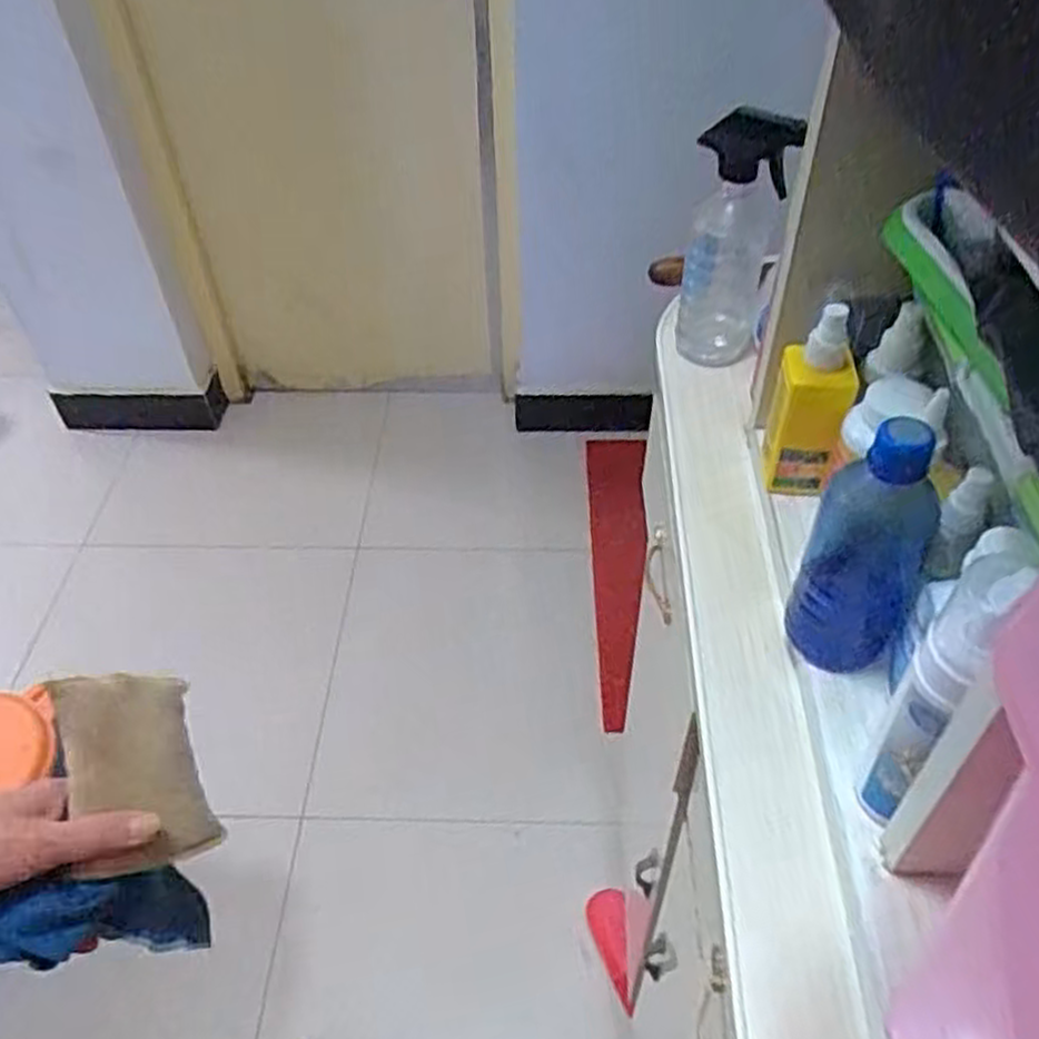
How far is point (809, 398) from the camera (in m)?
0.595
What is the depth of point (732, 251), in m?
0.725
